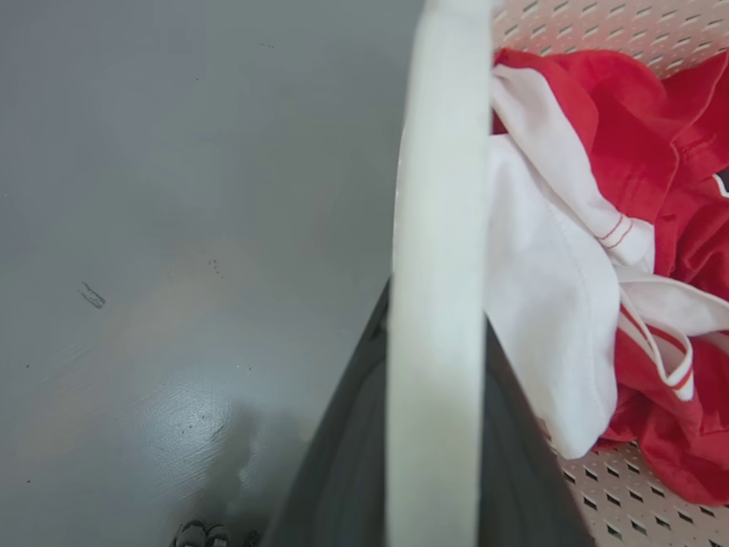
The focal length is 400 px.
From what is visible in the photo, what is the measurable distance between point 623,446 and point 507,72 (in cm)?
17.2

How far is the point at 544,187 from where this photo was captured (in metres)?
0.124

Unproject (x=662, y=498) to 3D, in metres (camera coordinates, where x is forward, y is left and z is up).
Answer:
(0.156, -0.126, -0.096)

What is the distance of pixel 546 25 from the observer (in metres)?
0.128

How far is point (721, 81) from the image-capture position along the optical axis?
5.35 inches

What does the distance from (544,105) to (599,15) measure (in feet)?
0.154

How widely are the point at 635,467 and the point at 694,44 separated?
18.1 cm

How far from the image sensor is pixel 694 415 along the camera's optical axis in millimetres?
125

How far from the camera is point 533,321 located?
0.405ft

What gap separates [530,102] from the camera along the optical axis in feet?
0.388

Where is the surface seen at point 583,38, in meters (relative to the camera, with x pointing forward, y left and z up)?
(0.136, -0.081, 0.088)

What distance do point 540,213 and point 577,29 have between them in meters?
0.072

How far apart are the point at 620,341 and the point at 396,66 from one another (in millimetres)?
203

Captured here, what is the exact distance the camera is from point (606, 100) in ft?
0.444

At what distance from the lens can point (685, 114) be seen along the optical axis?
0.423 ft

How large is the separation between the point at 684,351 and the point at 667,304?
16 mm

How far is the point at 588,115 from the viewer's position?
0.412 ft

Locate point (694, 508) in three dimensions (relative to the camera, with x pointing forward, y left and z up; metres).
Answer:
(0.149, -0.136, -0.099)
